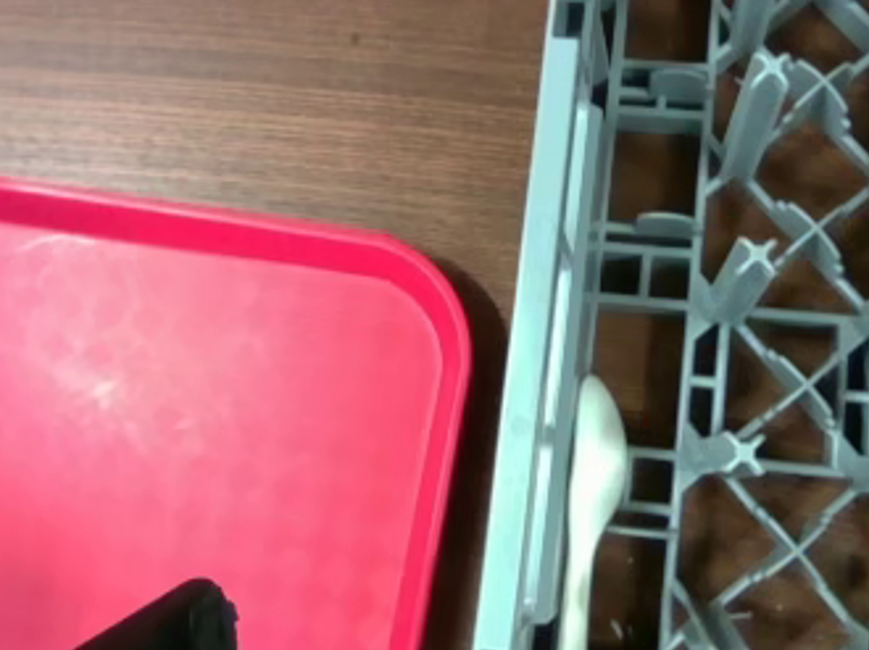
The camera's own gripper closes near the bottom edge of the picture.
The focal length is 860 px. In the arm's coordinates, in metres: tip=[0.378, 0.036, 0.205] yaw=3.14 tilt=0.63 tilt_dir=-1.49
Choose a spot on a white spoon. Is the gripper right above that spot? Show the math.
White spoon: at (593, 485)
Where the gripper would land: (586, 538)
Offset right in the picture ≈ 0.002 m
Offset up in the picture ≈ 0.015 m
Picture right, in the arm's axes = (cos(yaw), sin(yaw)) = (cos(3.14), sin(3.14)) = (-1.000, 0.002)
Picture up, in the arm's axes = (-sin(yaw), cos(yaw)) = (-0.002, -1.000)
Move = offset right · picture right + offset up · picture up = 0.002 · (-1.000, 0.002) + 0.015 · (-0.002, -1.000) = (-0.002, -0.015) m
New position = tip + move = (0.378, 0.036) + (-0.002, -0.015) = (0.376, 0.021) m
Length of the move = √((-0.002)² + (-0.015)²) = 0.015 m
Lined up (within 0.02 m)? 0.015 < 0.02, so yes
